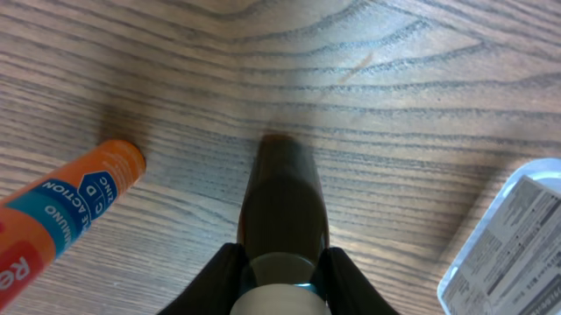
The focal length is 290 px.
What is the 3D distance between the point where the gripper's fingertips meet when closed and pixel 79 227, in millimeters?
78

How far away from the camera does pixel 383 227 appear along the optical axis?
0.571 ft

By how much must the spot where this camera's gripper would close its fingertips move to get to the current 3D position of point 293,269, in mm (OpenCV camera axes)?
(4, -4, -19)

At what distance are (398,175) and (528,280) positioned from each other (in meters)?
0.072

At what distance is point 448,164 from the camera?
0.520 ft

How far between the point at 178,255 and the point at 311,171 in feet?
0.354

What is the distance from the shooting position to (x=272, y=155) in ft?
0.451

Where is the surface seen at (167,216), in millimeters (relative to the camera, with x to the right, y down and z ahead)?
(-69, 35, 173)

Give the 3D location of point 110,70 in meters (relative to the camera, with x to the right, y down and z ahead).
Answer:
(-0.085, -0.044, 0.141)

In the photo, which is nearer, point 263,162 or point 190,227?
point 263,162

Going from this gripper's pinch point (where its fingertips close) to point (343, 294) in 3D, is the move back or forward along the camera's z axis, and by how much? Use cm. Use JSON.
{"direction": "back", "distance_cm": 2.8}

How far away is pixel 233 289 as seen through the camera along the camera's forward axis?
8.1 cm

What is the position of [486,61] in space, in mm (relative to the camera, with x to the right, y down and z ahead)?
(100, -47, 138)

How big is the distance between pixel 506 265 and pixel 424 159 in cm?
6.4

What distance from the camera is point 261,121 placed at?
150 mm

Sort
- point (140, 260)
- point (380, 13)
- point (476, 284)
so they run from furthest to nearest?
point (140, 260) → point (476, 284) → point (380, 13)

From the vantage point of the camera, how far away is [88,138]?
0.507ft

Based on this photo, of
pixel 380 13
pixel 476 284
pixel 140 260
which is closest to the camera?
pixel 380 13

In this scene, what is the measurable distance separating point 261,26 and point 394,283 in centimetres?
17.9

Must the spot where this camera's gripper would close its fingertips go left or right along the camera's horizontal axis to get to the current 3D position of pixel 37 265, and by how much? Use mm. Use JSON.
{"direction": "left", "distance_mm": 77}

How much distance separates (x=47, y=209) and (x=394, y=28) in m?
0.160

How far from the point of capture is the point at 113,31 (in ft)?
0.442

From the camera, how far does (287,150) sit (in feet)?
0.472

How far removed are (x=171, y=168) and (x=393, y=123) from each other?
0.407ft

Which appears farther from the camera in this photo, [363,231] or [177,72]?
[363,231]

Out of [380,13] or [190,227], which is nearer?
[380,13]

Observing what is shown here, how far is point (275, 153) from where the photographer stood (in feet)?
0.457
